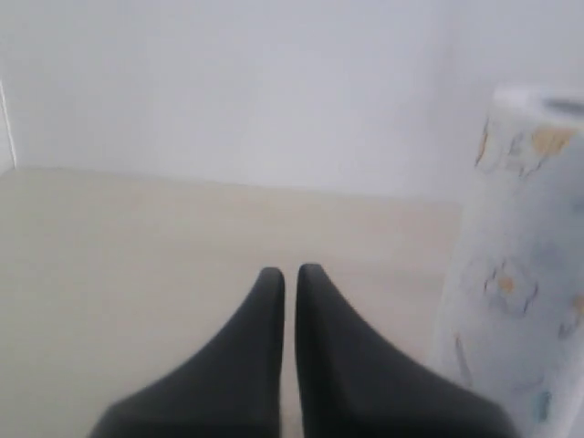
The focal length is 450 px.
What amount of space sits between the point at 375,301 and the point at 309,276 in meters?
0.39

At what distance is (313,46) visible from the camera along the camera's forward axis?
608mm

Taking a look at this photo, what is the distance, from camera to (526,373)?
0.718ft

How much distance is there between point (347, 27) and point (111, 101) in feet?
1.16

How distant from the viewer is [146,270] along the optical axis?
0.50 meters

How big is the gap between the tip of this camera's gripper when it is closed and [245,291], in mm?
369

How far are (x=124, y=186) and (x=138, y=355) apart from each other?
36.2 centimetres

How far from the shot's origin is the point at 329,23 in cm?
59.3

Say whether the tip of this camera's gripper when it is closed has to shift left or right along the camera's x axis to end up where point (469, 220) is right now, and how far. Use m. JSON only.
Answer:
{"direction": "right", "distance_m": 0.089}

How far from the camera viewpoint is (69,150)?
0.70 m

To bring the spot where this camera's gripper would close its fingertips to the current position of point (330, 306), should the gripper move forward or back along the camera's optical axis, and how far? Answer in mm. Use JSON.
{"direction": "back", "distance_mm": 27}

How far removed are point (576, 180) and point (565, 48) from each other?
50.5 centimetres

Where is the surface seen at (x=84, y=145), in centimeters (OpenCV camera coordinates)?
(-31.7, -8.2, 69.8)

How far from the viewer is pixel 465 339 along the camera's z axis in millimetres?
235

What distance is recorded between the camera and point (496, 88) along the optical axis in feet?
2.03

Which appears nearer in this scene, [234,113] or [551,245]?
[551,245]

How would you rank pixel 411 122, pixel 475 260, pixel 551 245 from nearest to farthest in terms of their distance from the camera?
pixel 551 245 < pixel 475 260 < pixel 411 122

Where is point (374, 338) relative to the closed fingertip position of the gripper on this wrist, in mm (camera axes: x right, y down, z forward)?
(13, -7, -39)

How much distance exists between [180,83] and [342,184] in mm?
283

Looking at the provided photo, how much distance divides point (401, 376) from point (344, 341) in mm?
14

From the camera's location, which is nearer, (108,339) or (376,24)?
(108,339)

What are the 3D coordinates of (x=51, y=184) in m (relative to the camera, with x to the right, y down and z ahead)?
(-0.361, -0.021, 0.685)

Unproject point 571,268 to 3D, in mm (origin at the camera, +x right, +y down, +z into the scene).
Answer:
(123, 31, 198)

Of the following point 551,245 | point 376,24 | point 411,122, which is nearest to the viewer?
point 551,245

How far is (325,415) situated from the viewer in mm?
63

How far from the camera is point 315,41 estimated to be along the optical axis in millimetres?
604
